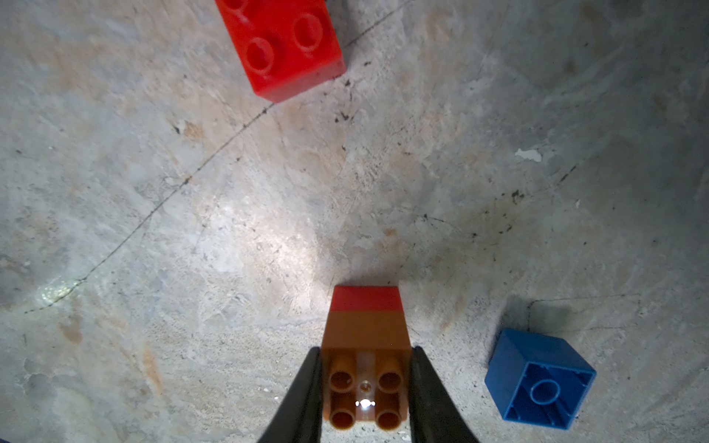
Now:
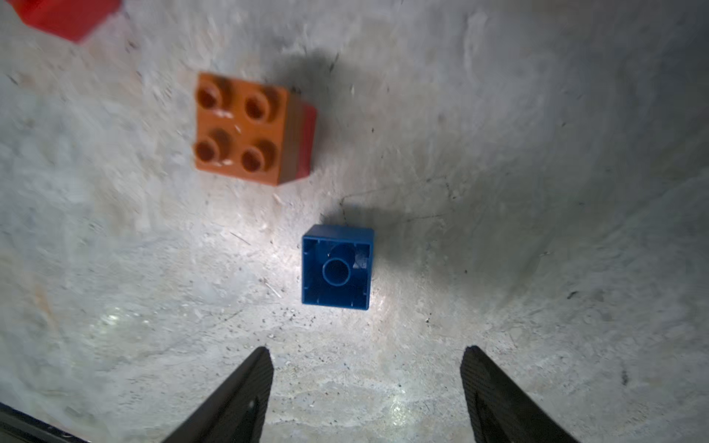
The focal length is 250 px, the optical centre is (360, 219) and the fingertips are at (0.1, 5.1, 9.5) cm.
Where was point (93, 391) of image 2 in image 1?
out of view
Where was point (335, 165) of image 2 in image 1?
[535, 270]
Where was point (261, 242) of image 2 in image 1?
[433, 334]
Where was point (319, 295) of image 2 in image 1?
[521, 413]
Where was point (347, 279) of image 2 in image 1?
[553, 399]
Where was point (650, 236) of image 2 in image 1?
out of view
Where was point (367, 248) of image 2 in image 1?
[588, 376]
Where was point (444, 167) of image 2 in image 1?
[642, 285]
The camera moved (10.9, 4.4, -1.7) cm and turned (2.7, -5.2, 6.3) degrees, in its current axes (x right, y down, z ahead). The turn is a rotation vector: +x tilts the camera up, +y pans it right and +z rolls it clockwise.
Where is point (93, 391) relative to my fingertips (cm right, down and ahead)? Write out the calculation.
In image 1: out of view, so can't triangulate
Depth by eye: about 16.9 cm
Right of the camera: about -18.2 cm
Down from the camera: about 10.9 cm
Offset = (right, down, depth) - fingertips = (-18.2, 10.9, 16.9) - (0.1, 5.1, 9.5) = (-18.3, 5.8, 7.4) cm
Would the fingertips close on that exact spot? no
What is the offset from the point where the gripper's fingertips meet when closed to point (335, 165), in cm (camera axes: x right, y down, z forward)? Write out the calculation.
In image 1: (535, 270)
Lens distortion: small
Corrected for the turn = (535, 270) rotated by (-2.7, 5.2, -6.3) degrees = (579, 264)
Shift in x = 579 - 335 = 244 px
Pixels from centre = 579 - 360 = 219 px
Depth = (focal length * move right - pixels from centre * move ahead) / shift = (250 * 10.9 - 219 * (-1.7)) / 244 = (2725 - (-372.3)) / 244 = 3097.3 / 244 = 12.7 cm
Right of the camera = (x - centre x) * depth / focal length = (335 - 360) * 12.7 / 250 = -1.3 cm
Down from the camera = (y - centre y) * depth / focal length = (165 - 219) * 12.7 / 250 = -2.7 cm
Offset = (right, down, depth) - fingertips = (-1.3, -2.7, 12.7) - (0.1, 5.1, 9.5) = (-1.4, -7.8, 3.2) cm
Would the fingertips close on that exact spot? no
